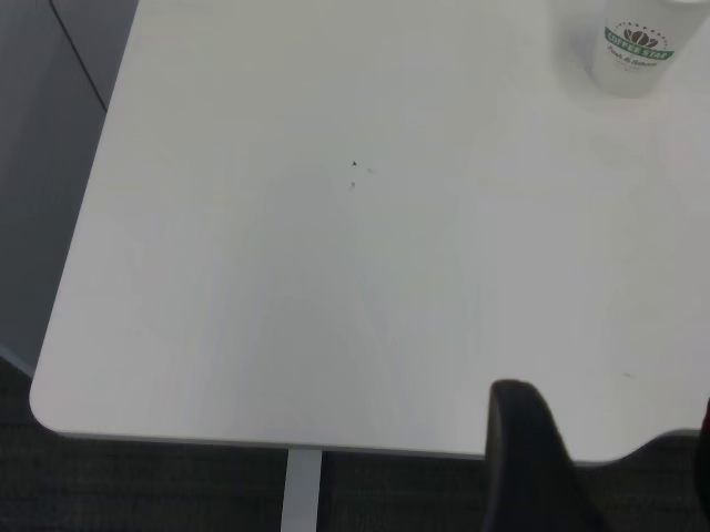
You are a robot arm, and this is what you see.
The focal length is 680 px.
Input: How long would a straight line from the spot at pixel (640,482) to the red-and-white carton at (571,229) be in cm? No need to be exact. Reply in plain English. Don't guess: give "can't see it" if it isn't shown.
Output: can't see it
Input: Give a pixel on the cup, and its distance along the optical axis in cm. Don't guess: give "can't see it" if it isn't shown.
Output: (632,50), 54 cm
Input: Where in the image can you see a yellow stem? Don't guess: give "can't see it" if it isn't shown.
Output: can't see it
